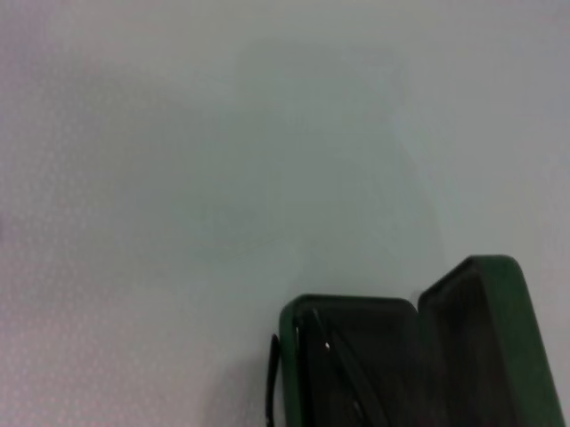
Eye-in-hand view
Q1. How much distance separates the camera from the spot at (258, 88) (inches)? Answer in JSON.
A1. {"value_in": 10.6}

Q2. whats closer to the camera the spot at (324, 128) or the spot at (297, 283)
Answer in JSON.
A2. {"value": "spot at (297, 283)"}

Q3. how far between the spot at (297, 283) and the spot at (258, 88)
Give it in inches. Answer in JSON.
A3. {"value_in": 4.0}

